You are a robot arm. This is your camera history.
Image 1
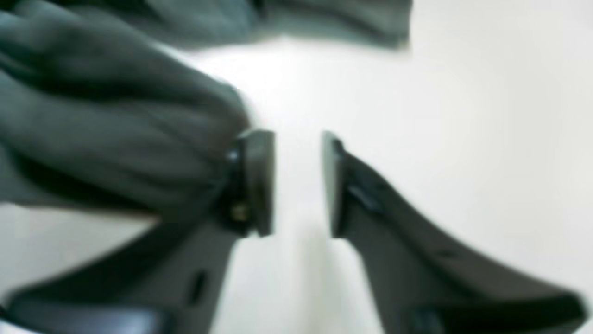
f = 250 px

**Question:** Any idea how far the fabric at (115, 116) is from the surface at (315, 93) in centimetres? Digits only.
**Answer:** 12.4

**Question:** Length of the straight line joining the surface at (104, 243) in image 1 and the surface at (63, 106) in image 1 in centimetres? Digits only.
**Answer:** 8.7

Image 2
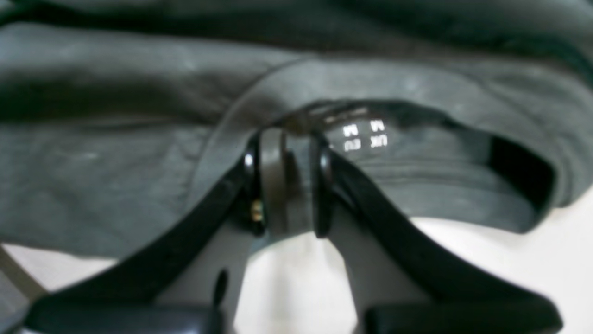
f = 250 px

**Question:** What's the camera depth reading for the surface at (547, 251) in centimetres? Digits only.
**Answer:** 11.9

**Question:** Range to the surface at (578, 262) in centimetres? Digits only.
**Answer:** 11.7

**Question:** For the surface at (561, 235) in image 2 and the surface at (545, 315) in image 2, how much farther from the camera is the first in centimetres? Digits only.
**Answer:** 8.0

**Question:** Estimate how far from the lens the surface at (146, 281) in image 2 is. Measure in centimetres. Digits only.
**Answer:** 4.9

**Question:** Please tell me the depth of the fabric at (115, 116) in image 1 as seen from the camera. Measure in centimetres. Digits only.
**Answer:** 15.3

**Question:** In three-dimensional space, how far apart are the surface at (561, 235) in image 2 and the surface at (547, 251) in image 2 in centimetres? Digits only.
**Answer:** 1.0

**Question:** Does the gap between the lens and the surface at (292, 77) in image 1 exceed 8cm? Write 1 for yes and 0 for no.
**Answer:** 1

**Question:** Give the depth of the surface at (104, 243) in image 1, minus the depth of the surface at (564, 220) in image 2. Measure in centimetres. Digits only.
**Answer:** 3.2

